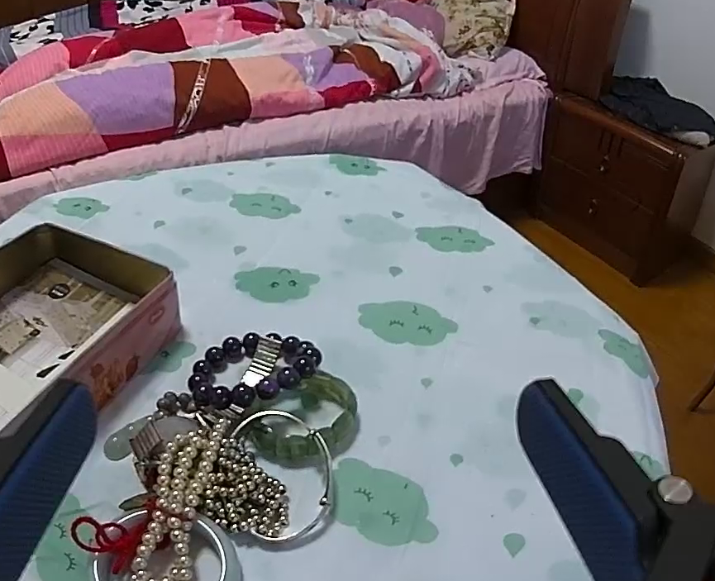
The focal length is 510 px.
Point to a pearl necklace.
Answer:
(173, 511)

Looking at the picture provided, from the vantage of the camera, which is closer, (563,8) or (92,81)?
(92,81)

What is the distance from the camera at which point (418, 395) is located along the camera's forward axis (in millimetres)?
311

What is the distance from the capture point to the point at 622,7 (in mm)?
1337

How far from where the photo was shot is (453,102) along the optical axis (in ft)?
4.422

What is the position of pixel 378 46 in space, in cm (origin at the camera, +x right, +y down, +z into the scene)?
(7.6, -71.3, 137.0)

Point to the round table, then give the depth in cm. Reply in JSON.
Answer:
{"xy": [401, 254], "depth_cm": 42.8}

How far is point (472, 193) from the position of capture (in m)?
1.490

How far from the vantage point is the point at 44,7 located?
2.367 meters

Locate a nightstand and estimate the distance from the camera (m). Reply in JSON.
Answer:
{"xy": [624, 172], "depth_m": 1.366}

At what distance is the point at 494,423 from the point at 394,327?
10.4 centimetres

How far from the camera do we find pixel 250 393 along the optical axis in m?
0.271

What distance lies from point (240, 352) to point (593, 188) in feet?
4.829

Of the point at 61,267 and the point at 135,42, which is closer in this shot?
the point at 61,267

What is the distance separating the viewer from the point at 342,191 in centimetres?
50.6

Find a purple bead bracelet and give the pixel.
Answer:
(235, 345)

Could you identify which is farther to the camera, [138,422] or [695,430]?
[695,430]

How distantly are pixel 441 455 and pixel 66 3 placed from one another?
344.2cm

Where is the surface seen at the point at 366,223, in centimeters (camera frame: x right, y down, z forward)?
(0.9, -6.1, 46.3)

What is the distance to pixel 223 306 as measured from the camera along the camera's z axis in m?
0.366

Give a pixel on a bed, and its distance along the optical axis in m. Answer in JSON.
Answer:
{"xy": [194, 106], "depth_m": 0.987}

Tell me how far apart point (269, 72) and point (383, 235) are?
86.1 centimetres

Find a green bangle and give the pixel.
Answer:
(344, 398)
